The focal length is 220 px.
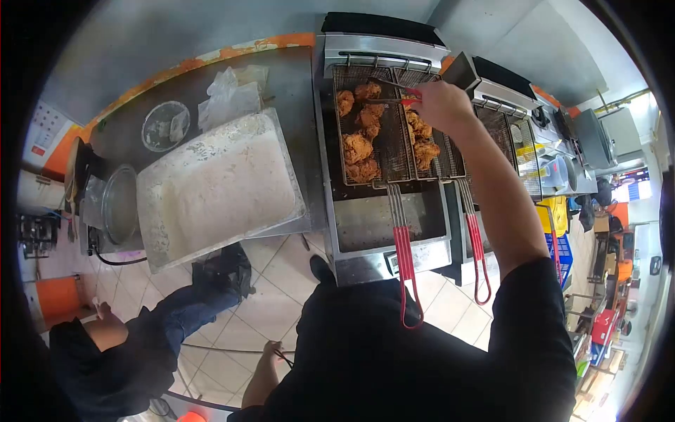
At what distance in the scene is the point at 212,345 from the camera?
4.442 ft

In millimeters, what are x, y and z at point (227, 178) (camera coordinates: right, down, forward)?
(-404, -137, 634)

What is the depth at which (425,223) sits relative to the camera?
0.732 m

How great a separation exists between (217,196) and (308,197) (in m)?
0.313

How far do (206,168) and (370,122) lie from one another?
558 millimetres

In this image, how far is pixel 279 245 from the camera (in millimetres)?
1416

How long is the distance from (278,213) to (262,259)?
0.903m

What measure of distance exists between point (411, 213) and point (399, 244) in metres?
0.383

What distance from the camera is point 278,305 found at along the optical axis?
140.9 cm

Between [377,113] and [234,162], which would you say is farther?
[234,162]

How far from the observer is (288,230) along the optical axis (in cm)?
64.3

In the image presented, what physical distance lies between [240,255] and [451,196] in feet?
4.321

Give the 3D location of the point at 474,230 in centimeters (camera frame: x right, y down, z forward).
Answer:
(27.7, 2.4, 41.9)

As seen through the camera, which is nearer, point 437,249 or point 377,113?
point 377,113

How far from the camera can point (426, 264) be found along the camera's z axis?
0.667 metres

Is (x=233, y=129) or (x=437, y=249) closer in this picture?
(x=233, y=129)

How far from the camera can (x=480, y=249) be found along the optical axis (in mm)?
410

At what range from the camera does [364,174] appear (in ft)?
1.898

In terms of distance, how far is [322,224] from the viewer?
2.176ft

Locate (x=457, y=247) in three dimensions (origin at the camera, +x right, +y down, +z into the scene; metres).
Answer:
(0.375, 0.097, 0.674)

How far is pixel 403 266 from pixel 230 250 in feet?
4.249
